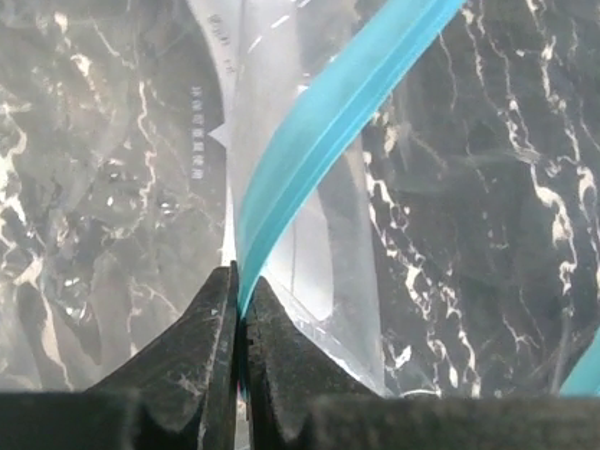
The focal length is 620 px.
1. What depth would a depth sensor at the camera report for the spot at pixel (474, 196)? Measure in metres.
0.413
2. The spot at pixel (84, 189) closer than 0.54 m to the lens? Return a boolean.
true
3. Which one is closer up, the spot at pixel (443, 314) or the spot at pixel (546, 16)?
spot at pixel (443, 314)
